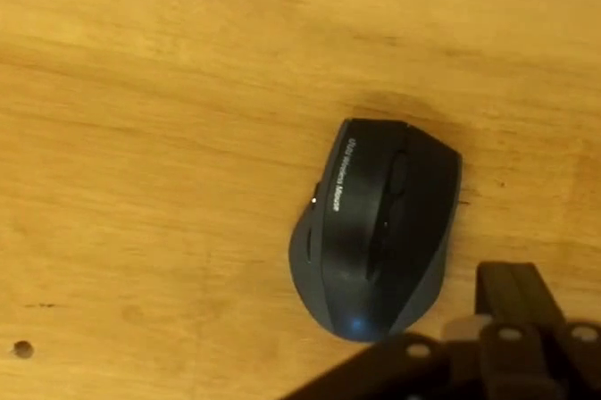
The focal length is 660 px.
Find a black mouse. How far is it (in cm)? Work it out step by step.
Position in the image: (371, 230)
Edge pixels: (333, 333), (424, 132)
Apparent size = √((424 - 333)² + (333 - 132)²) = 221 px
Physical size ≈ 9.3 cm
Distance from the camera = focal length × physical size / apparent size = 660 × 9.3 / 221 = 27.8 cm
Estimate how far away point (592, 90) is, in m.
0.279
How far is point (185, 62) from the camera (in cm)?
26.7
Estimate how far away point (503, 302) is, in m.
0.144
